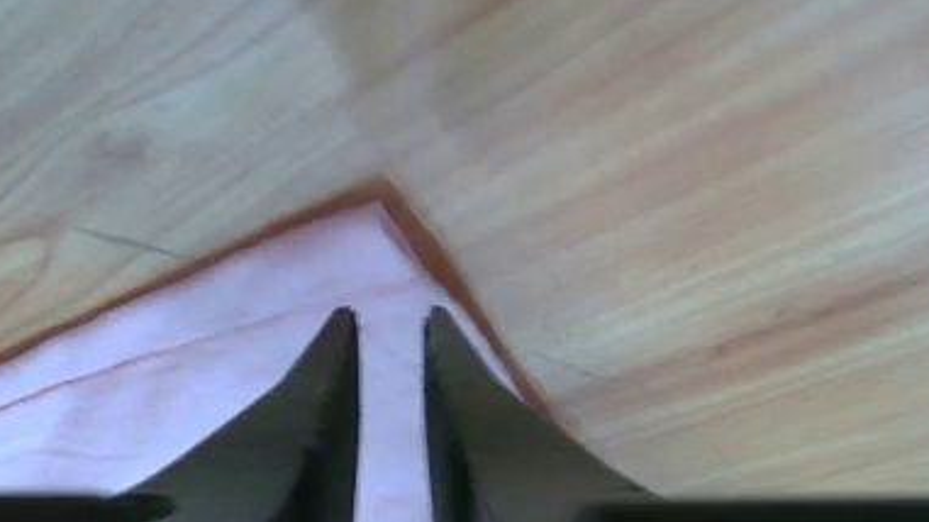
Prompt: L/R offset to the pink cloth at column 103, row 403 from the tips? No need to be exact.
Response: left by 7 centimeters

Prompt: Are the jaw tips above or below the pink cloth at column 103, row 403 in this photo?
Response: above

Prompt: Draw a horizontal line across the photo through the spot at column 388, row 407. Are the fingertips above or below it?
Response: above

